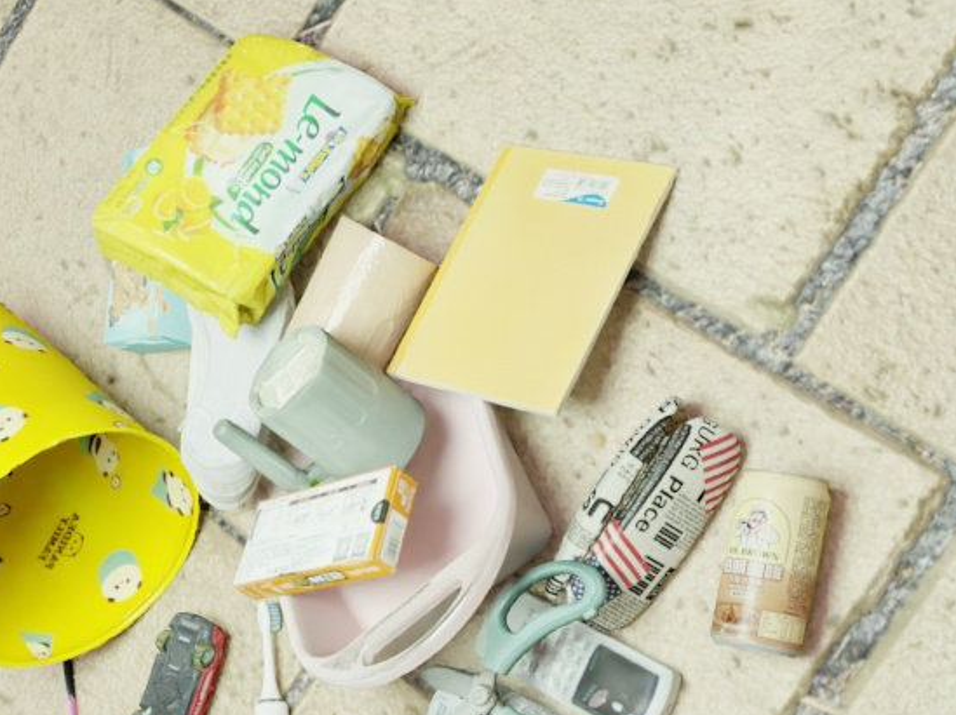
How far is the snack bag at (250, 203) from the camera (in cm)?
126.0
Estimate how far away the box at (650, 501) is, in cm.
108.0
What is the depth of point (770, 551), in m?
1.00
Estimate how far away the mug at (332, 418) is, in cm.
115.6
